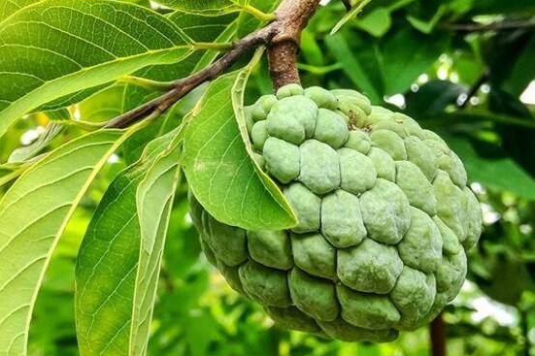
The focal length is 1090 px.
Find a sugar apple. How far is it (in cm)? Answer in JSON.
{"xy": [351, 218], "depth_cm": 30.7}
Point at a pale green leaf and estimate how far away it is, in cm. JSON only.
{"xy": [47, 66], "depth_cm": 31.1}
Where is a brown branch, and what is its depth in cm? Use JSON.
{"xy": [265, 35], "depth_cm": 33.6}
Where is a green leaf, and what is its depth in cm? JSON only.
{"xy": [121, 288], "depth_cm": 31.8}
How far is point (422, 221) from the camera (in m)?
0.318
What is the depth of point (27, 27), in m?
0.304
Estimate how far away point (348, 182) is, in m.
0.311
